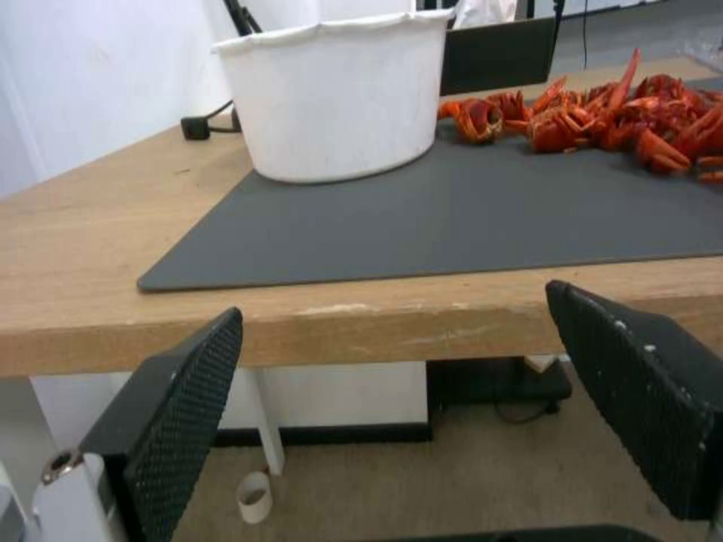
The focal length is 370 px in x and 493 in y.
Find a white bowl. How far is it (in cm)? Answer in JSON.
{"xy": [339, 98], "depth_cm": 27.6}
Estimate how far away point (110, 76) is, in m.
0.79
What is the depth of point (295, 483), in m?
1.01
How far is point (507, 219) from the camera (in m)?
0.21
